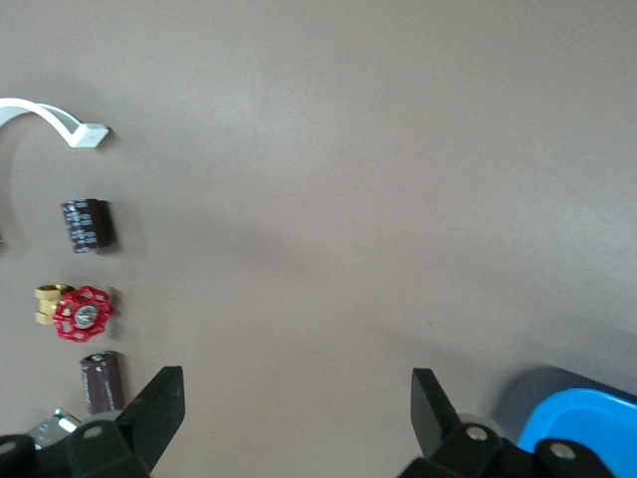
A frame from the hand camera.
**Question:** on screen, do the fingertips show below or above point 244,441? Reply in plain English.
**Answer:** In the image, the fingertips are above point 244,441.

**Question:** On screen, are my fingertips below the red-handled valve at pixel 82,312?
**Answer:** Yep.

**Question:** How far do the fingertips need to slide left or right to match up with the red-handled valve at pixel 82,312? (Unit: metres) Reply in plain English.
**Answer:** Maybe 0.207 metres left.

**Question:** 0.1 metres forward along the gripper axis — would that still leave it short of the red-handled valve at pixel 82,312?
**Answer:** yep

